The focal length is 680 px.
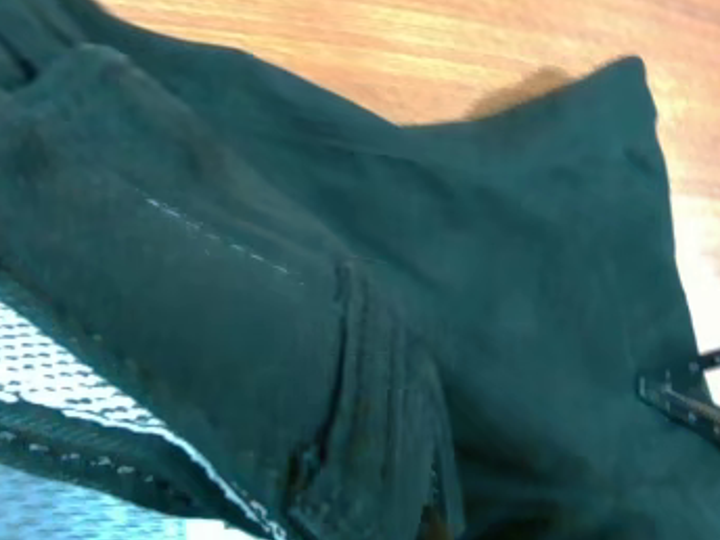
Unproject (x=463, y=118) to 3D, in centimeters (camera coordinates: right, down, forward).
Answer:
(5.7, -8.3, 37.6)

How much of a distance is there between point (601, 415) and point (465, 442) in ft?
0.278

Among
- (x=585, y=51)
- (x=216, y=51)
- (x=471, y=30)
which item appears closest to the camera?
(x=216, y=51)

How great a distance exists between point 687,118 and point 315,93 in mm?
261

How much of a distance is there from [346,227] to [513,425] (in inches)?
5.08

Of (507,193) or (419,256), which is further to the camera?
(507,193)

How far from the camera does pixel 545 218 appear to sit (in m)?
0.370

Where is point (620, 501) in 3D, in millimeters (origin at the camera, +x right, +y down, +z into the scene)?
(135, 120, 340)

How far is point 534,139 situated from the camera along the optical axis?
37.6 centimetres

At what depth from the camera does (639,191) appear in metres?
0.402

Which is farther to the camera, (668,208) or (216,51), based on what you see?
(668,208)

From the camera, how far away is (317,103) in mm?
329

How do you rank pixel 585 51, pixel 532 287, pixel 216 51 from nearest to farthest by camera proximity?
1. pixel 216 51
2. pixel 532 287
3. pixel 585 51

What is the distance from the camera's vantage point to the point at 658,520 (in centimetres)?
34.1

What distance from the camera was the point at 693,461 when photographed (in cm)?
36.5

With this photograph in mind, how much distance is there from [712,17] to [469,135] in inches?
9.27

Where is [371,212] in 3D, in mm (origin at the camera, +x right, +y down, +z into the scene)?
(6, -27, 328)

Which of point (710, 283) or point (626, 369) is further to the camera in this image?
point (710, 283)

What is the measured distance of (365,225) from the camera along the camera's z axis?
1.067 ft

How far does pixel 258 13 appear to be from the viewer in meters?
0.344

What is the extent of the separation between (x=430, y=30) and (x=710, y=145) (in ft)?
0.691

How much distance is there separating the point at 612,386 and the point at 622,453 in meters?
0.037

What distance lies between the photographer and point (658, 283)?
0.397 m
